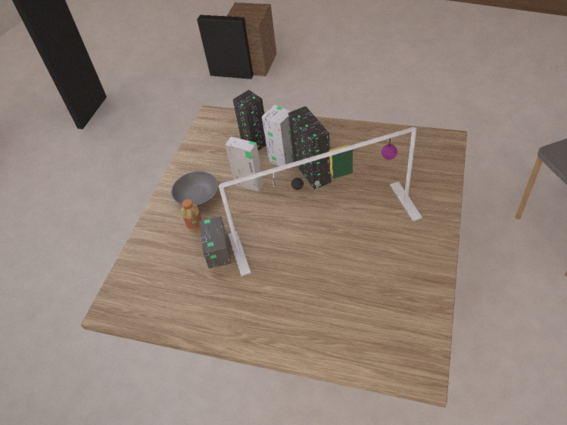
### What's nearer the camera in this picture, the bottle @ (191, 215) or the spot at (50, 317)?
The bottle @ (191, 215)

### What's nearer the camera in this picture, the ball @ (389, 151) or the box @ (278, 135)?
The ball

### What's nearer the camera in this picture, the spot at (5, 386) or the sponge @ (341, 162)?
The sponge @ (341, 162)

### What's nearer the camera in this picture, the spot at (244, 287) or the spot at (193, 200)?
The spot at (244, 287)

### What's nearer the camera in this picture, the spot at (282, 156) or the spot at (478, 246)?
The spot at (282, 156)

